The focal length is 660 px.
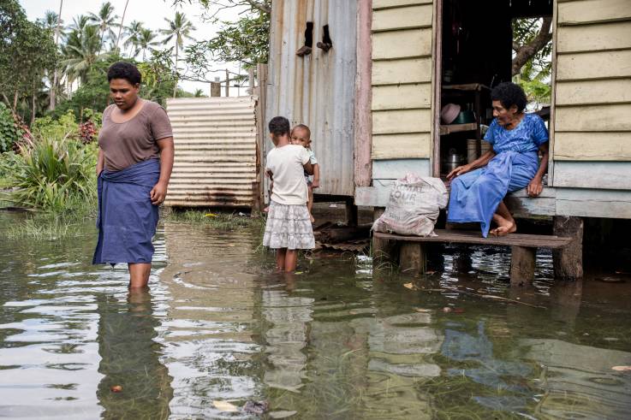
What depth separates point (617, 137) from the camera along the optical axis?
5.81 meters

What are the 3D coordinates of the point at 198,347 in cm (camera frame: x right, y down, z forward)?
(-67, 79, 378)

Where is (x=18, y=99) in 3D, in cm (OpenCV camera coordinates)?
(-1854, -689, 4125)

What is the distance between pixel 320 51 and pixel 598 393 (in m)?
5.48

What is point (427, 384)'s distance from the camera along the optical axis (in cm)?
319

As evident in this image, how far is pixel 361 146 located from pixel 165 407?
14.9 ft

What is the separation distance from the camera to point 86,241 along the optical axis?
8336 millimetres

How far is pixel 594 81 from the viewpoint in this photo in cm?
590

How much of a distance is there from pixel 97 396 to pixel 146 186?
2.25 meters

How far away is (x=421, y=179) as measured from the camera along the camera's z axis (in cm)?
625

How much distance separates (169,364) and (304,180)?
308 centimetres

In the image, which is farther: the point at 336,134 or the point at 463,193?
the point at 336,134

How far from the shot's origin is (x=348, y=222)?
9.12 meters

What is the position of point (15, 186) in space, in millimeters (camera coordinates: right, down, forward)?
(-5929, -474, 13078)

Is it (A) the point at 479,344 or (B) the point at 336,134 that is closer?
(A) the point at 479,344

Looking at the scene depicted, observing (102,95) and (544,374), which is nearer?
(544,374)

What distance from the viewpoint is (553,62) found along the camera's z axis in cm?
602

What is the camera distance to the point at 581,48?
5926 mm

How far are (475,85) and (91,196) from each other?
7.69 meters

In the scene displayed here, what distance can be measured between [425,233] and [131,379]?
11.5 feet

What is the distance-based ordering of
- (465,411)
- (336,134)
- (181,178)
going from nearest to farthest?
(465,411) → (336,134) → (181,178)

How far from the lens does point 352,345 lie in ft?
12.7

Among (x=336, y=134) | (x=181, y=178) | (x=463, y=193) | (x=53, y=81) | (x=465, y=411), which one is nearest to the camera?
(x=465, y=411)
